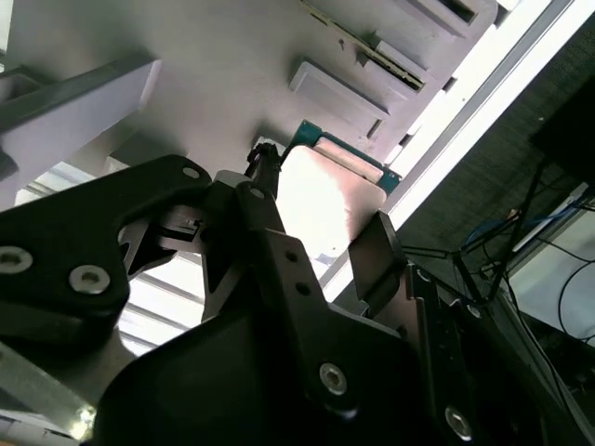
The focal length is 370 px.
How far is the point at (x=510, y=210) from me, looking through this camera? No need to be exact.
48 inches
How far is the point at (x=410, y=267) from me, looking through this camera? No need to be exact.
5 inches
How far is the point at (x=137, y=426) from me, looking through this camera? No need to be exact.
2 inches
